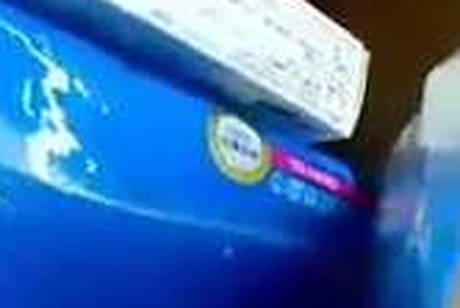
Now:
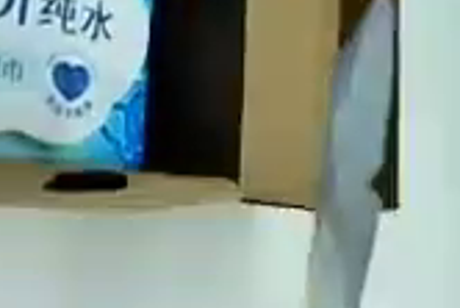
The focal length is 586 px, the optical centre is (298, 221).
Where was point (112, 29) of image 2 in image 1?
out of view
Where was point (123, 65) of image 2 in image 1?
out of view
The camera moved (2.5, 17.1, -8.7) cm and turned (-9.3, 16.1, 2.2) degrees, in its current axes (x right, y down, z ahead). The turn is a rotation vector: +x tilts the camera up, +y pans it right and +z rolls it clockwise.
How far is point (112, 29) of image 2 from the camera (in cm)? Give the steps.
Same point in image 1: out of view, so can't triangulate
Estimated depth: about 20.7 cm
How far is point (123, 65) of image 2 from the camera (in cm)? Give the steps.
Same point in image 1: out of view, so can't triangulate
Estimated depth: about 21.4 cm
